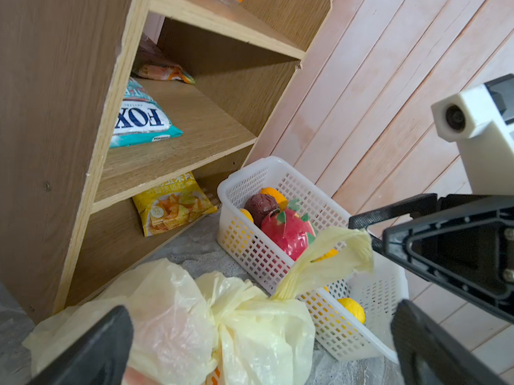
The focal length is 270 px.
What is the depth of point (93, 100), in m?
0.160
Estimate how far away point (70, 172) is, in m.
0.187
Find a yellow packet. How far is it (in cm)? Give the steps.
Pixel: (172, 203)
Opposite edges: (140, 217), (202, 192)
Span in the image = √((202 - 140)² + (217 - 192)²) = 67 px
Physical span ≈ 10.9 cm
Depth = focal length × physical span / span in the image = 270 × 10.9 / 67 = 43.9 cm
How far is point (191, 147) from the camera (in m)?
0.336
